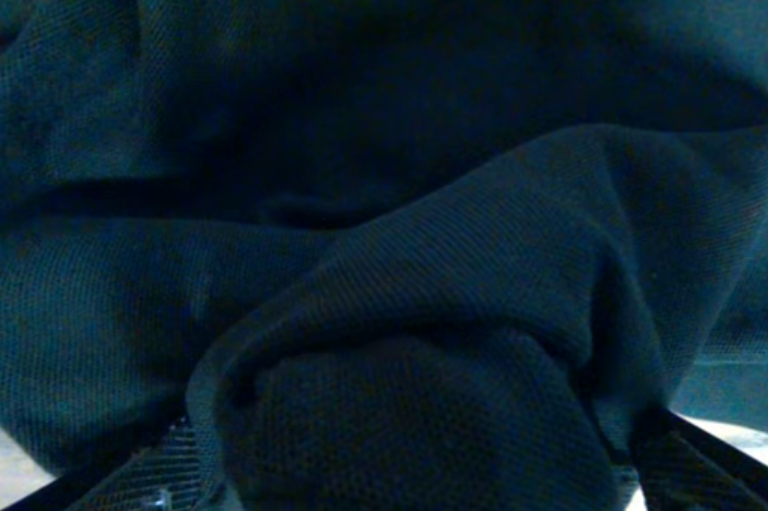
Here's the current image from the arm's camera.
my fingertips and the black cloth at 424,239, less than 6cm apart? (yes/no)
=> Yes.
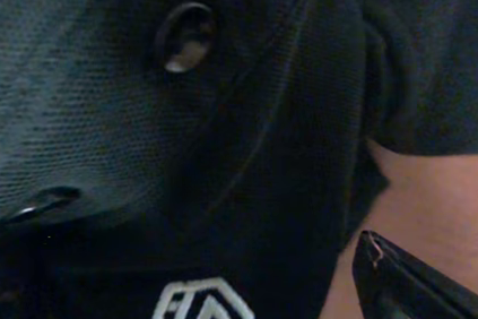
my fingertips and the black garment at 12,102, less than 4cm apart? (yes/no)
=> No.
